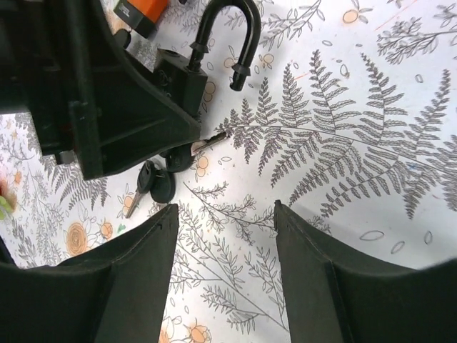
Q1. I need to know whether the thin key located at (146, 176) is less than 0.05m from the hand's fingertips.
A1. no

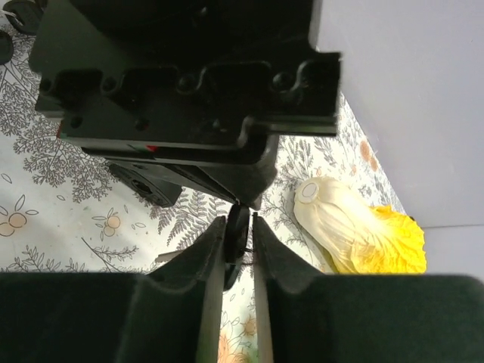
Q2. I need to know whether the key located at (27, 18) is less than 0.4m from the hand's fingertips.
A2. yes

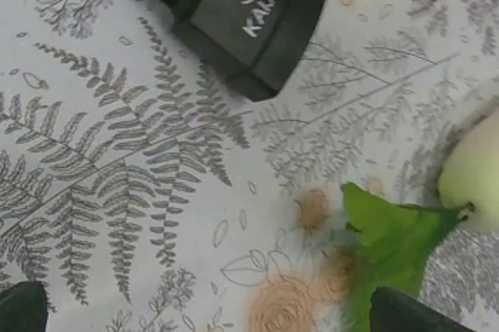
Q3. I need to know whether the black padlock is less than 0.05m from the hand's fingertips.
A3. no

